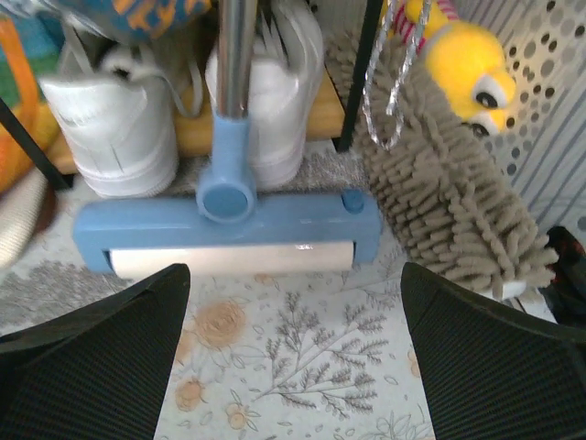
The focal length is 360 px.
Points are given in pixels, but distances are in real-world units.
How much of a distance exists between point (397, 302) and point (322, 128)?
0.601 feet

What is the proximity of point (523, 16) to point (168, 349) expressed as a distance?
1.534ft

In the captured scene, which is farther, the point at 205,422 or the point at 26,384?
the point at 205,422

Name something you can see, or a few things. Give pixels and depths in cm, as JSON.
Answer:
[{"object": "floral table cover", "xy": [302, 368], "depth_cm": 26.0}]

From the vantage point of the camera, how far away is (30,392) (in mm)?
61

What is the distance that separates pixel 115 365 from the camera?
8.9cm

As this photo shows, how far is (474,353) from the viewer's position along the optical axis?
0.087 m

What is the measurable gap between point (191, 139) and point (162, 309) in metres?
0.239

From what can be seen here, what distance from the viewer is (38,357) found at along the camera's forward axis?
63mm

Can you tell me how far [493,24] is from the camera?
41.1 centimetres

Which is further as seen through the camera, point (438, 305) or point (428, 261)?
point (428, 261)

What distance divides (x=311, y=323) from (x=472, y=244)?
0.133 metres

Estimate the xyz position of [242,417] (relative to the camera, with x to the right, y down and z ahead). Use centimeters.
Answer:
(-3.6, 13.1, 24.1)

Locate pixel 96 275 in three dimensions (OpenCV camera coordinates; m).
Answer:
(-0.165, 0.042, 0.294)

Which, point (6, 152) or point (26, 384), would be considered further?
point (6, 152)

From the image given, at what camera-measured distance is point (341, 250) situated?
0.275 meters

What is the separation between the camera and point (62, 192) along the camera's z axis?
33.6 cm

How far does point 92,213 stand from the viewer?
0.251 m
